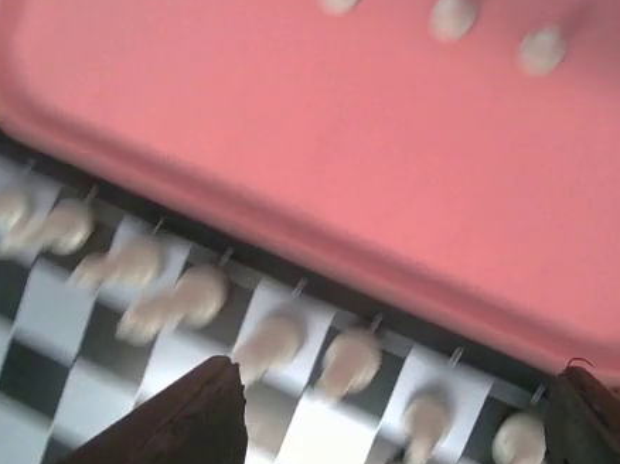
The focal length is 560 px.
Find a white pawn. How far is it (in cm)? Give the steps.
Location: (354, 352)
Endpoints: (326, 353), (373, 377)
Span in the image = sqrt((373 - 326)^2 + (377 - 353)^2) = 53 px
Physical span: about 1.9 cm
Depth = focal length * physical span / span in the image = 560 * 1.9 / 53 = 20.1 cm
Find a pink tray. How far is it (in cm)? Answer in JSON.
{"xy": [561, 215], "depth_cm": 20.6}
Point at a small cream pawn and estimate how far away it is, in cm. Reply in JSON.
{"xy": [517, 451], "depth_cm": 18.6}
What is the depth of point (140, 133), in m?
0.234
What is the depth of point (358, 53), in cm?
21.6
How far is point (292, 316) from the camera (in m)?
0.211
